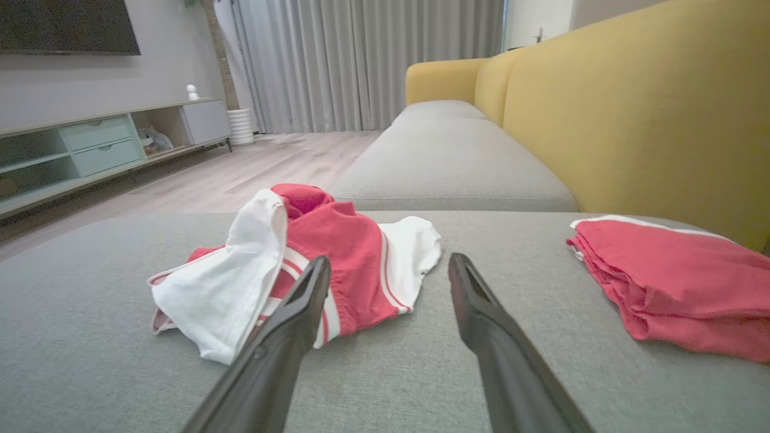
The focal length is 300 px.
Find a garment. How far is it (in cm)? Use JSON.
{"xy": [218, 295], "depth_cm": 22.1}
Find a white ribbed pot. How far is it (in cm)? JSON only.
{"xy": [242, 139], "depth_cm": 310.3}
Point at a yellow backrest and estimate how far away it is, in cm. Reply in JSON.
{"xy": [637, 98], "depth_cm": 47.3}
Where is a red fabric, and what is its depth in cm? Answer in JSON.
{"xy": [683, 280], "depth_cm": 21.8}
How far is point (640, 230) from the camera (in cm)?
29.1
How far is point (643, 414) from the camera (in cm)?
17.0
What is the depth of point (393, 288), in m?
0.255
